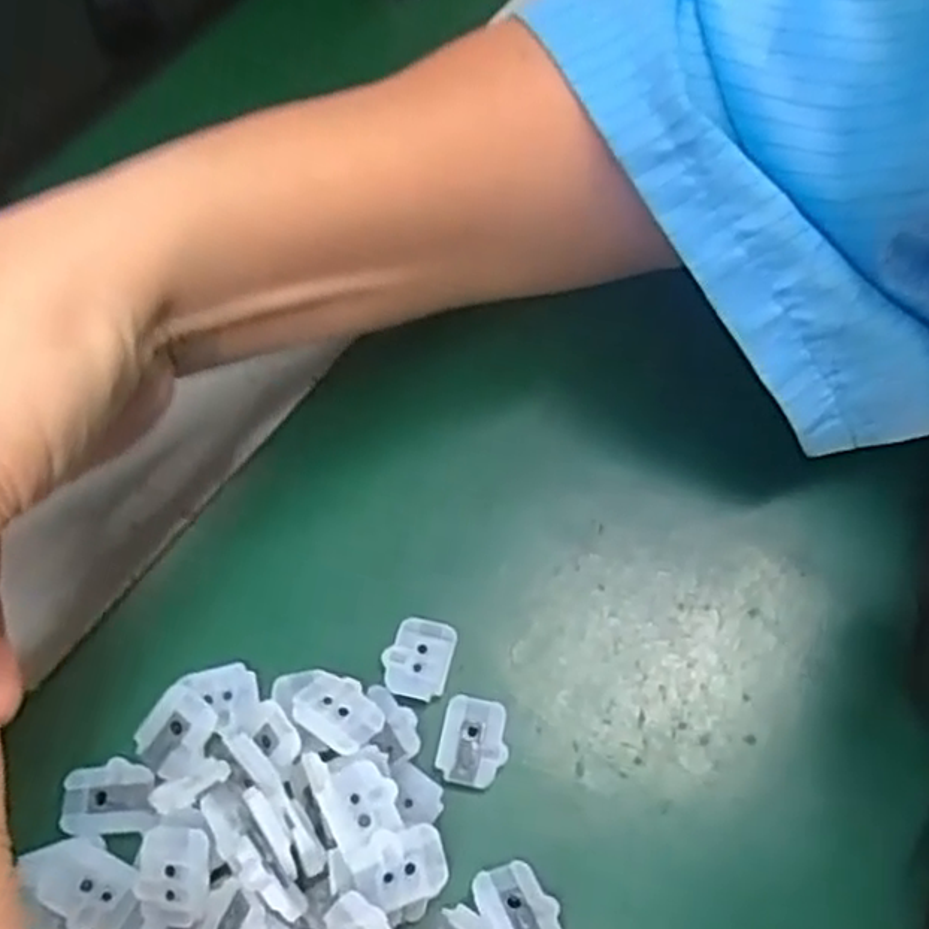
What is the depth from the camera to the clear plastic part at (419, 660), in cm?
25.5
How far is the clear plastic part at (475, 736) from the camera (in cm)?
24.5
